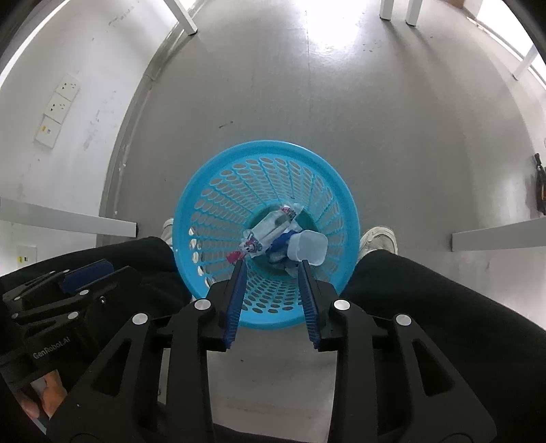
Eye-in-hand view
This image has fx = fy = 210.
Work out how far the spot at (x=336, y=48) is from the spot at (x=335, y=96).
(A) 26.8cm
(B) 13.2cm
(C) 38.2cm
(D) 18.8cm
(A)
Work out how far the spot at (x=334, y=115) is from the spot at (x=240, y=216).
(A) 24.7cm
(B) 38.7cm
(B)
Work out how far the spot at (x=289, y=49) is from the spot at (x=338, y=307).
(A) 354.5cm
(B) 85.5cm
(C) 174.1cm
(B)
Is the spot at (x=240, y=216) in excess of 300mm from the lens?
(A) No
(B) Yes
(B)
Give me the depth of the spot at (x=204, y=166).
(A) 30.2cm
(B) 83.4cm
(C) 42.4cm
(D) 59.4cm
(A)
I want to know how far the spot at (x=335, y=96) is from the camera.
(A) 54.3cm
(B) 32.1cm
(A)
